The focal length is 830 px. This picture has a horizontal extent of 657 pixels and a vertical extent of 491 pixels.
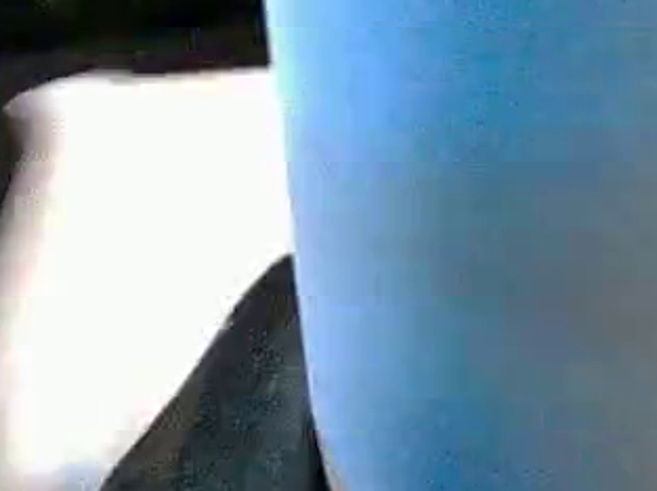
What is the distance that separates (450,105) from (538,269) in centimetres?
1.2

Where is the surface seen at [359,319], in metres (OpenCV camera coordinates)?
(0.002, 0.005, 0.059)

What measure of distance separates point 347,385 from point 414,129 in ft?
0.079

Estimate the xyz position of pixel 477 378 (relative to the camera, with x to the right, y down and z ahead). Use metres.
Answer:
(0.010, 0.009, 0.056)

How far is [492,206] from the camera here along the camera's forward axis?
4.8 centimetres

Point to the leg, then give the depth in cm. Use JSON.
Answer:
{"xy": [559, 145], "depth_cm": 4.5}

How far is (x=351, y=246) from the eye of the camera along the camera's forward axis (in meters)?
0.056

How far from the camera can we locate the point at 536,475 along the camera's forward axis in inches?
2.38

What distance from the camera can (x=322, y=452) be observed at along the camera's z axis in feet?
0.242

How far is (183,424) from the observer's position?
0.223 feet

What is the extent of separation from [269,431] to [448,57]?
1.44 inches

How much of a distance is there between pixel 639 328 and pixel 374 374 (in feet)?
0.064

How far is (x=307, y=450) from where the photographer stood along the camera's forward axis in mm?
71

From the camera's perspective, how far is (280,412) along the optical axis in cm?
7.0

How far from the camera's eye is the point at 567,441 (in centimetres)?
5.8
